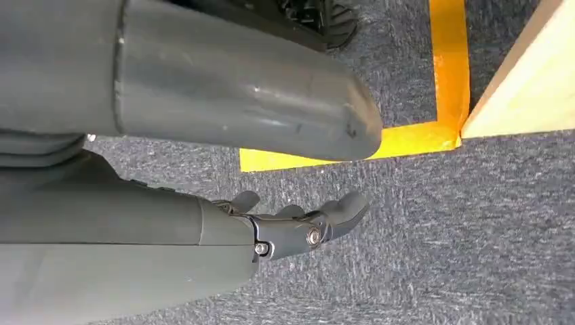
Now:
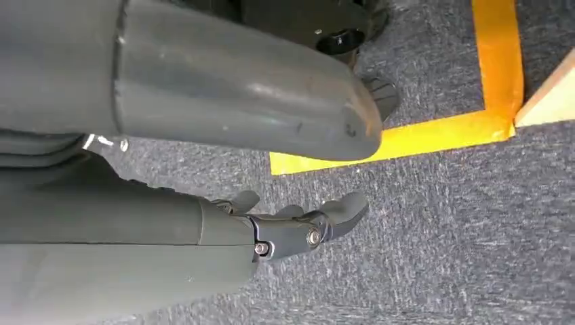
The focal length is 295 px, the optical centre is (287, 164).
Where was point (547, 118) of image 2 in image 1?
[487, 131]
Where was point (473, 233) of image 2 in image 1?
[422, 232]
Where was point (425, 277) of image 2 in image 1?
[378, 272]
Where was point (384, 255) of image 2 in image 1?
[343, 251]
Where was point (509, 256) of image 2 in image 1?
[450, 254]
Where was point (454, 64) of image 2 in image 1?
[413, 77]
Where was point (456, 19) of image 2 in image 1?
[416, 35]
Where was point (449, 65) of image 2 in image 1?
[409, 77]
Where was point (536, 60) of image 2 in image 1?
[481, 79]
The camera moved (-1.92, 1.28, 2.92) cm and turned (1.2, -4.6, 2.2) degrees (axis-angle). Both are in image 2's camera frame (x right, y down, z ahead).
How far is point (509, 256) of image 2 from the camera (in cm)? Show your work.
Match in image 1: (450, 254)
Lens distortion: small
Corrected for the turn = (450, 254) rotated by (-1.2, 4.6, -2.2) degrees = (487, 258)
Shift in x = 487 − 509 = -22 px
Pixels from centre = 487 − 287 = 200 px
Depth = (focal length × move right − pixels from centre × move ahead) ÷ shift = (295 × (-1.92) − 200 × 2.92) ÷ (-22) = (-566.4 − 584) ÷ (-22) = -1150.4 ÷ (-22) = 52.3 cm
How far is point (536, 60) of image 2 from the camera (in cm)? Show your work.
Match in image 1: (481, 79)
Lens distortion: small
Corrected for the turn = (481, 79) rotated by (-1.2, 4.6, -2.2) degrees = (512, 73)
Shift in x = 512 − 536 = -24 px
Pixels from centre = 512 − 287 = 225 px
Depth = (focal length × move right − pixels from centre × move ahead) ÷ shift = (295 × (-1.92) − 225 × 2.92) ÷ (-24) = (-566.4 − 657) ÷ (-24) = -1223.4 ÷ (-24) = 51.0 cm
